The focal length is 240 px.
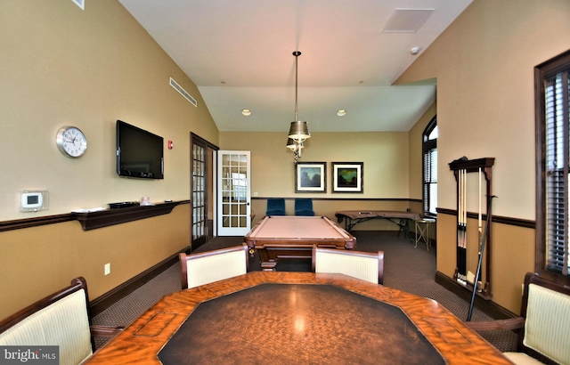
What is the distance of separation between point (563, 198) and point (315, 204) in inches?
198

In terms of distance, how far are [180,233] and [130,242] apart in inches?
53.0

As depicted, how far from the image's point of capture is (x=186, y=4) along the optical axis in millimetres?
2691

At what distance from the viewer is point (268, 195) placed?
675 centimetres

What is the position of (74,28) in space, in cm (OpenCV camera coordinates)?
(-194, -141, 224)

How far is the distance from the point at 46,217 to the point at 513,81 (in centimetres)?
424

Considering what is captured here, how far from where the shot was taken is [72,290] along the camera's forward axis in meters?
1.14

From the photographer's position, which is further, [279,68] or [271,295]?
[279,68]

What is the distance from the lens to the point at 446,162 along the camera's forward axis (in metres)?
3.14

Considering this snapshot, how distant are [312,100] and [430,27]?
269 cm

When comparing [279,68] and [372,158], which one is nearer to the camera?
[279,68]

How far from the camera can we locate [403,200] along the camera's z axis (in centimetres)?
668

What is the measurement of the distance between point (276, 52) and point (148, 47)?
5.78ft

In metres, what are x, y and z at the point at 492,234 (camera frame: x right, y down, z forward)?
(2.13, 0.53, 2.49)

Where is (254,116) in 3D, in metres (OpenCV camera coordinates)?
(-0.76, -1.65, 6.04)

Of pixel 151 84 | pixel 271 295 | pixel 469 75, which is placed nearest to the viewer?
pixel 271 295

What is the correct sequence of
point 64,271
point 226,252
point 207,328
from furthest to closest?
point 64,271 → point 226,252 → point 207,328

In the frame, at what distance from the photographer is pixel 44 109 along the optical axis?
1.97 meters

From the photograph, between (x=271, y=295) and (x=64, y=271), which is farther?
(x=64, y=271)

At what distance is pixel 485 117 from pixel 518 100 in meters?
0.35

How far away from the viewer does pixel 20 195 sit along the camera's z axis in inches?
70.9

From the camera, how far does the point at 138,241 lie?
10.3ft

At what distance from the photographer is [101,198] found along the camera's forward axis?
2572mm
